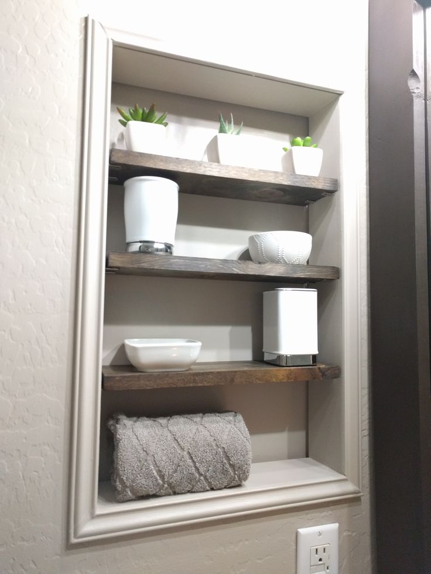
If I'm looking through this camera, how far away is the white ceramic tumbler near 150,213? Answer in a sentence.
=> The z-distance from the camera to the white ceramic tumbler near 150,213 is 35.0 inches.
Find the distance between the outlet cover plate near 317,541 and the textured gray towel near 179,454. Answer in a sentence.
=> The direct distance between the outlet cover plate near 317,541 and the textured gray towel near 179,454 works out to 11.1 inches.
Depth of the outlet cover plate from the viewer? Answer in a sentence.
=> From the viewpoint of this photo, the outlet cover plate is 36.8 inches away.
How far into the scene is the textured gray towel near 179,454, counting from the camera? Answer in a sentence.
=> The z-distance from the camera to the textured gray towel near 179,454 is 34.2 inches.
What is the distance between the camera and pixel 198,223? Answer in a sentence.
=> From the lens, pixel 198,223 is about 41.1 inches away.
